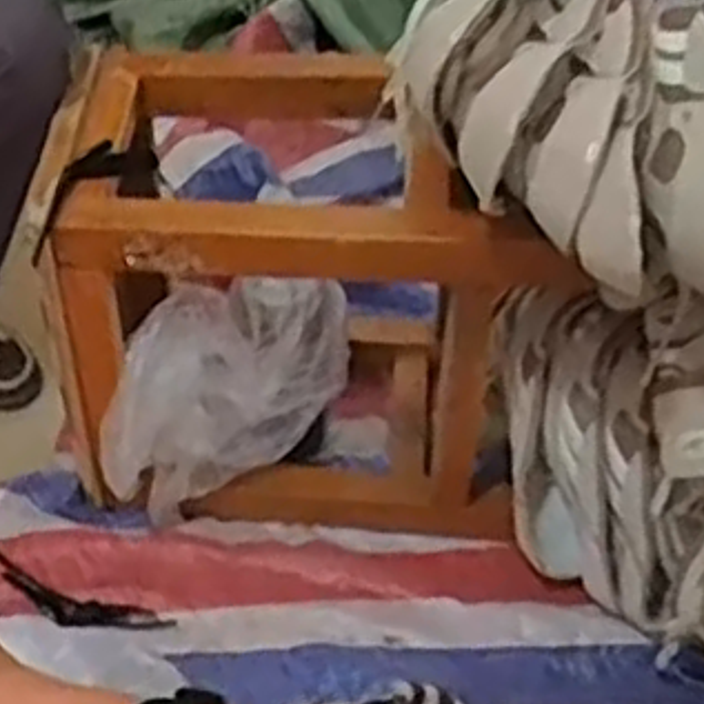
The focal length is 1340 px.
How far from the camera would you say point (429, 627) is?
1.037 m

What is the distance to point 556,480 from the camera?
3.458 ft

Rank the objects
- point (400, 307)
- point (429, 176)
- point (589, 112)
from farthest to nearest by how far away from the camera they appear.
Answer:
point (400, 307) → point (429, 176) → point (589, 112)

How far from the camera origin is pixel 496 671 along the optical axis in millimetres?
1003

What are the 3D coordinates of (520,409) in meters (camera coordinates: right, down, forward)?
(0.129, 0.046, 1.059)

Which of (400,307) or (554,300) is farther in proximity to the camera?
(400,307)

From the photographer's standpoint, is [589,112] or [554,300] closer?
[589,112]

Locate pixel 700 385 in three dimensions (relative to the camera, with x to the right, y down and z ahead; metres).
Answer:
(0.216, 0.022, 0.870)

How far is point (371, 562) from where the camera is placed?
1066mm

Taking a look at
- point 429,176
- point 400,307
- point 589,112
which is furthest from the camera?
point 400,307

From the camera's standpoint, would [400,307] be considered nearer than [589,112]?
No

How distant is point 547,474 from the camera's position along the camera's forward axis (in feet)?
3.483

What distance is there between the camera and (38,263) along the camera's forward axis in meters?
0.947

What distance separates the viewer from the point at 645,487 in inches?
38.10

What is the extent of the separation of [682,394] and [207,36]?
83.3cm

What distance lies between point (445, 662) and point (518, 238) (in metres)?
0.332

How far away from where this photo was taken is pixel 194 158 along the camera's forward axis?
139.4cm

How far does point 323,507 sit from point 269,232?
0.934ft

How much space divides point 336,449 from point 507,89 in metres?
0.481

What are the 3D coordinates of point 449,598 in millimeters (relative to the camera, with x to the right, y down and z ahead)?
(76, 193, 1050)

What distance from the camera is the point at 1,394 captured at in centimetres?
122.2

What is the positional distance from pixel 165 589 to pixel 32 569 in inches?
4.40

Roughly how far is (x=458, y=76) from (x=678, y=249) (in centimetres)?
18.9
